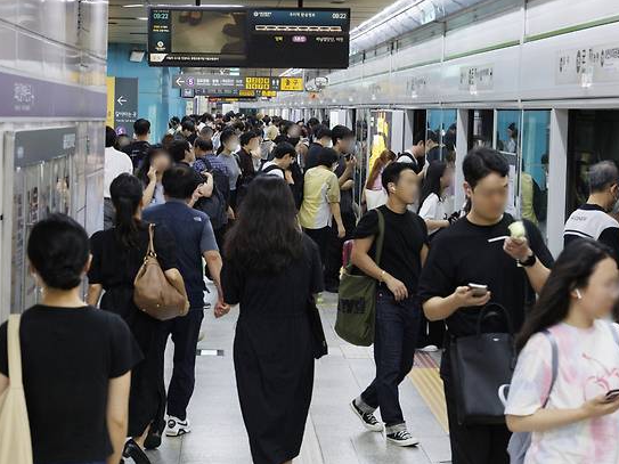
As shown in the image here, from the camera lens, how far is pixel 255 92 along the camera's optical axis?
150ft

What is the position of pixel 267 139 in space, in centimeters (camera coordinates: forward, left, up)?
(2197, 77, 168)

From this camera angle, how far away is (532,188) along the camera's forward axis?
27.8 feet

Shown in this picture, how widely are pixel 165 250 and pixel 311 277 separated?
0.81 meters

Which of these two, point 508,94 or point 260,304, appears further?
point 508,94

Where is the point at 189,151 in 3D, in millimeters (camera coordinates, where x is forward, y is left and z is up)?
(9347, 926, 626)

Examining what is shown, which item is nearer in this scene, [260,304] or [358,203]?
[260,304]

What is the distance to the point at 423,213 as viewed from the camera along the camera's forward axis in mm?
9083

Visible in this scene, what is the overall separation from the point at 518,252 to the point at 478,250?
0.29 metres

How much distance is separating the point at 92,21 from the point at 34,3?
2261 millimetres

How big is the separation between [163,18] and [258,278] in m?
8.47

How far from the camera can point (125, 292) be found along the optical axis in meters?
5.65

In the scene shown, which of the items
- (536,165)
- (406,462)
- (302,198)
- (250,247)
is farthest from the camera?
(302,198)

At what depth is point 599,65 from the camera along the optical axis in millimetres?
6683

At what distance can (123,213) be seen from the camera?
5507 millimetres

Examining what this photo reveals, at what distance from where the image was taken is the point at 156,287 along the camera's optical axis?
5.53 metres

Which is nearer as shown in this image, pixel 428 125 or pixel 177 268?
pixel 177 268

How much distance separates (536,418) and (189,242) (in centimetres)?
339

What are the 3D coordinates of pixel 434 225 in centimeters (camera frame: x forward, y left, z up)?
(882, -92, 5)

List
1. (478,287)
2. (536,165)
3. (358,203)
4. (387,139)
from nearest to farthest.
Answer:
1. (478,287)
2. (536,165)
3. (387,139)
4. (358,203)

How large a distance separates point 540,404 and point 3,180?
6.58 feet

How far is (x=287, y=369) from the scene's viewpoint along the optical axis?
5.20 metres

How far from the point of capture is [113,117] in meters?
21.9
